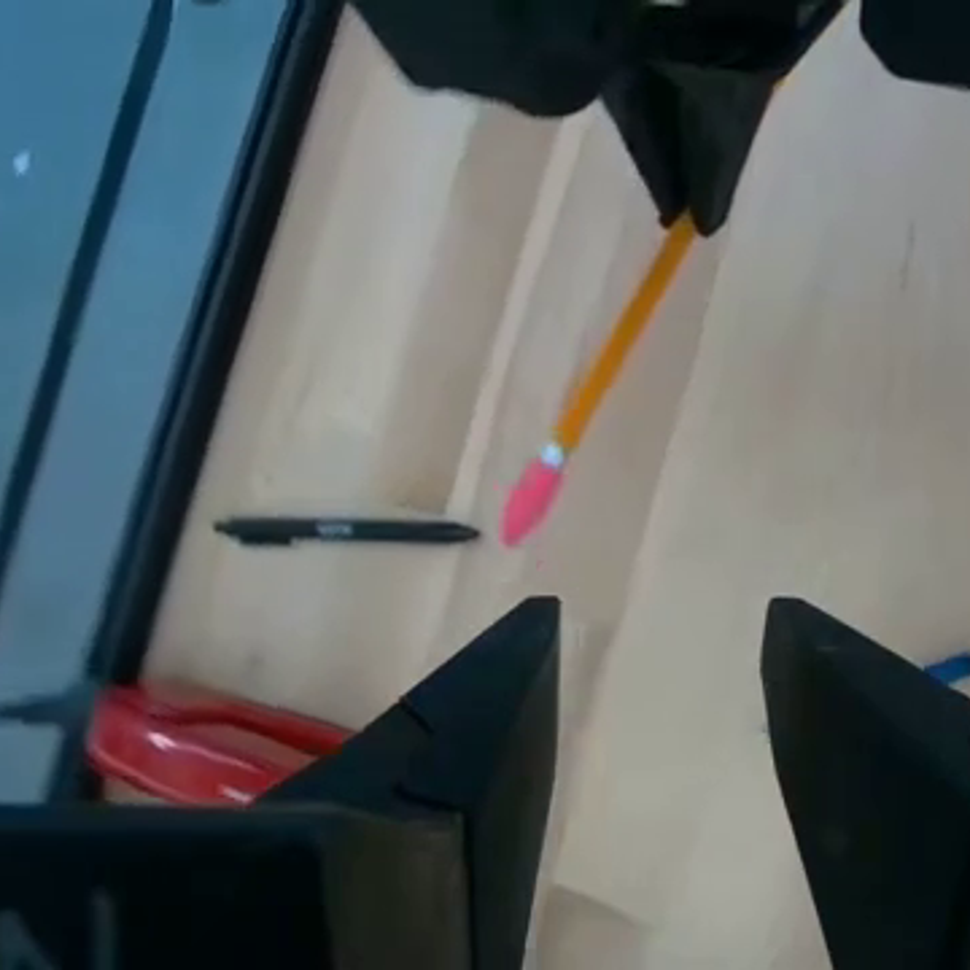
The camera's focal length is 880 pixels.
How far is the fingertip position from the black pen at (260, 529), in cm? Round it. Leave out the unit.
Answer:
36
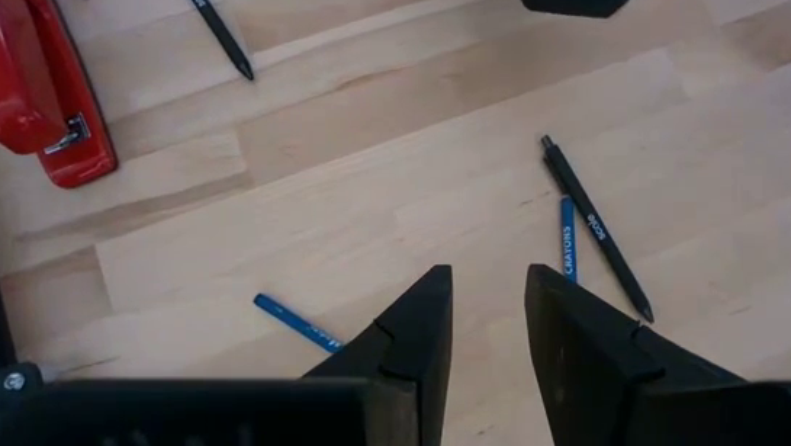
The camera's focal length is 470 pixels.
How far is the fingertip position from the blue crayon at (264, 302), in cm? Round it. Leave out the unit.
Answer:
23
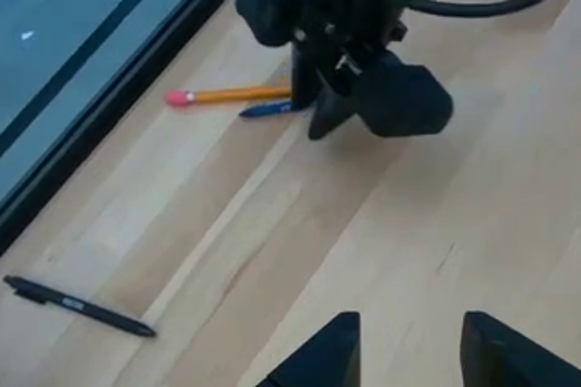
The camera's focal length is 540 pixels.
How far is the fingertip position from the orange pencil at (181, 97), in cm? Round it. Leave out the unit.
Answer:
43
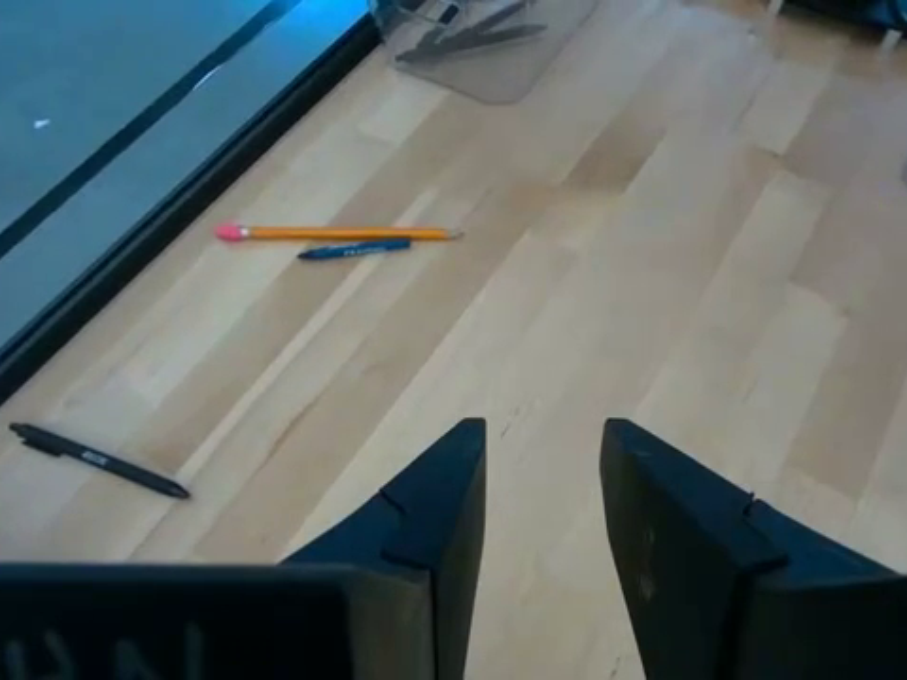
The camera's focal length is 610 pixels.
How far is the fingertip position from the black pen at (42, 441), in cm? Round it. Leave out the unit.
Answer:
44
